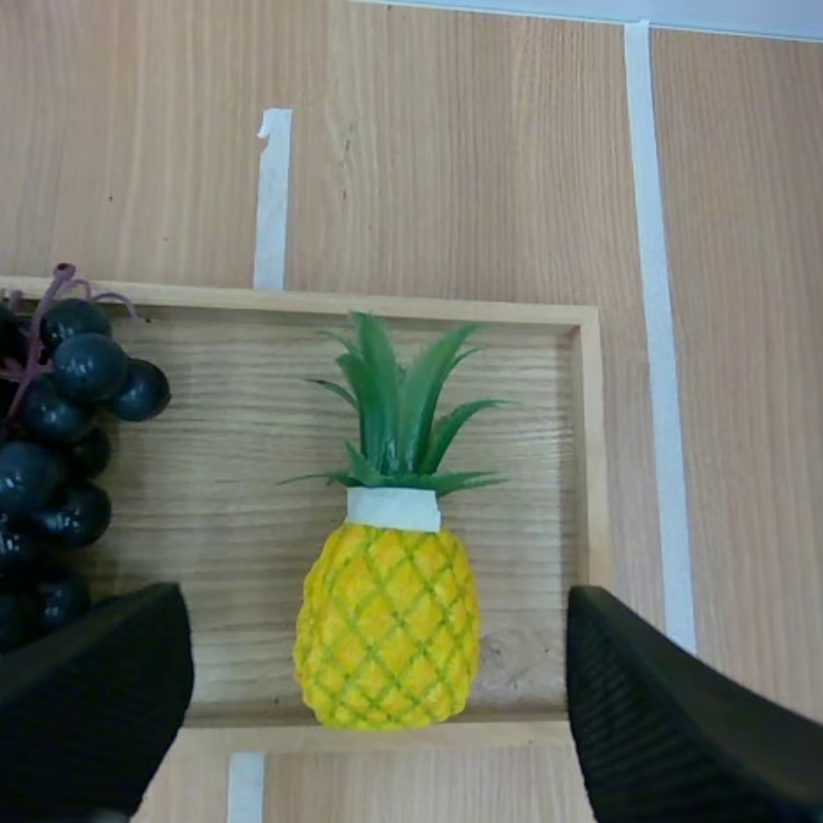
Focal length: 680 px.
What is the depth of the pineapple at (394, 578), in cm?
20.5
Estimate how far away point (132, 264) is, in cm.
27.1
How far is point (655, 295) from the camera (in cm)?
29.5
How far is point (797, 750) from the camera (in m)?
0.06
